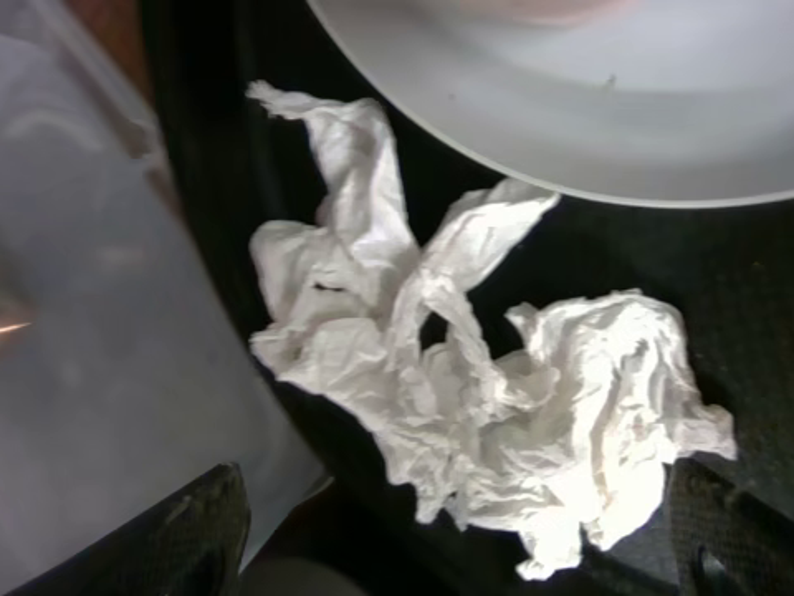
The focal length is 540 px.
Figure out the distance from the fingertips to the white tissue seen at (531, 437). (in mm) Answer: approximately 37 millimetres
